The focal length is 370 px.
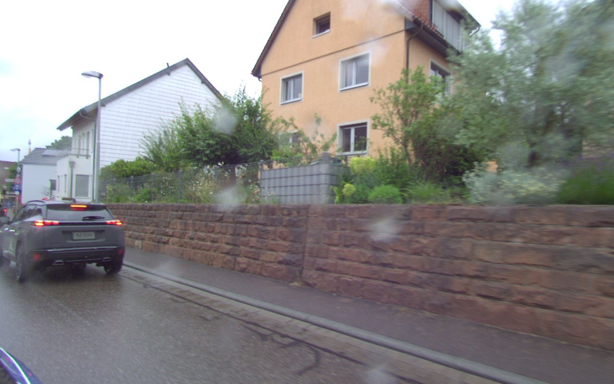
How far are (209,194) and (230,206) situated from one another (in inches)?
97.9

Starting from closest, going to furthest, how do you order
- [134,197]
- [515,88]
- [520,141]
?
[515,88] → [520,141] → [134,197]

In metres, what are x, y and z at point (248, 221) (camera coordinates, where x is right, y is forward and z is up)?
(-1.24, 8.02, -0.61)

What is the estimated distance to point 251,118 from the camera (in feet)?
43.0

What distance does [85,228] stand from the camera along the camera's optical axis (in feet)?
22.5

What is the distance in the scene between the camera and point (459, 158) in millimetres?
9520

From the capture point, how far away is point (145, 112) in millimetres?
25773

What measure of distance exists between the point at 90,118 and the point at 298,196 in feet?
77.3

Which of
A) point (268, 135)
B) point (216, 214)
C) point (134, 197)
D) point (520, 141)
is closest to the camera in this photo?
point (520, 141)

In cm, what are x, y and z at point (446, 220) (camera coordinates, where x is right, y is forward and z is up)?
(190, 499, -38)

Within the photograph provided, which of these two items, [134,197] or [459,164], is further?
[134,197]

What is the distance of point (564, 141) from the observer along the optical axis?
16.0 feet

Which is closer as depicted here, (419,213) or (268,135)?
(419,213)

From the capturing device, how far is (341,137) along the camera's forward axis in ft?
53.6

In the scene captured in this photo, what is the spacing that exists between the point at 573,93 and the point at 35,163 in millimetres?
51105

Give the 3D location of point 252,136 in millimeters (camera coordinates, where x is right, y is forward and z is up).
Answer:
(-1844, 12734, 1832)

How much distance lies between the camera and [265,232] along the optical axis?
758 cm

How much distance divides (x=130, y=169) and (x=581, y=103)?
62.2 feet

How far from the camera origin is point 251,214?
8039 millimetres

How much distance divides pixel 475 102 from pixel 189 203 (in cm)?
840

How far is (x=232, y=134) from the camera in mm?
12464

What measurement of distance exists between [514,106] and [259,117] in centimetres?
961
